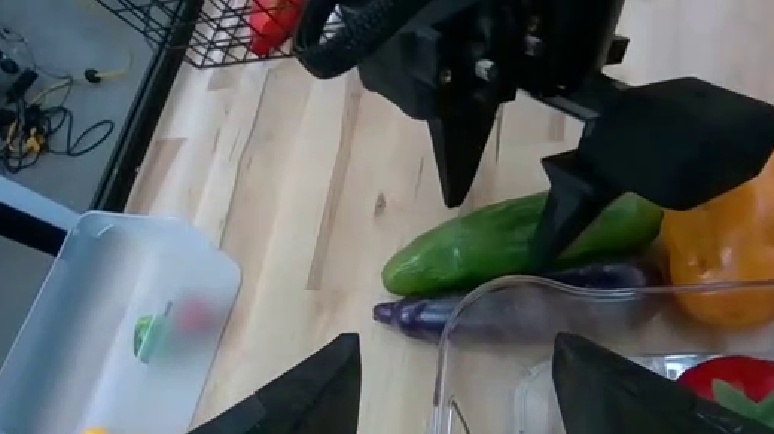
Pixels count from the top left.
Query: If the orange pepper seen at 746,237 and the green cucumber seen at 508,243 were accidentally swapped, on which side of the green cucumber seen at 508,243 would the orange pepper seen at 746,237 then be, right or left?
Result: left
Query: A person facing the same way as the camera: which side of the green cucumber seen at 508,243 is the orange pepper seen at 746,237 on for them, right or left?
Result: right
